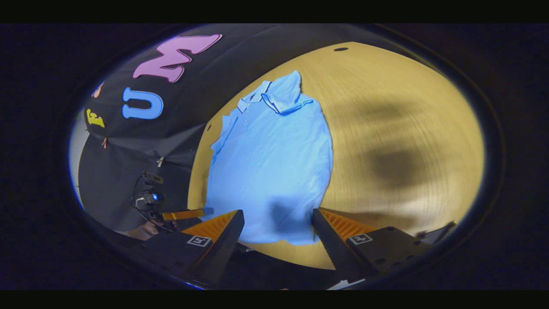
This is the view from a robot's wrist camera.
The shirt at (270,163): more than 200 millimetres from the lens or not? yes
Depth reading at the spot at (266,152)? around 290 millimetres
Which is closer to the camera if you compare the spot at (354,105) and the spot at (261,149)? the spot at (354,105)
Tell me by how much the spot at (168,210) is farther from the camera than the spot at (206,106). around 191 millimetres
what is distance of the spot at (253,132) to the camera around 356 millimetres
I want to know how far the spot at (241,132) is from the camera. around 407 millimetres
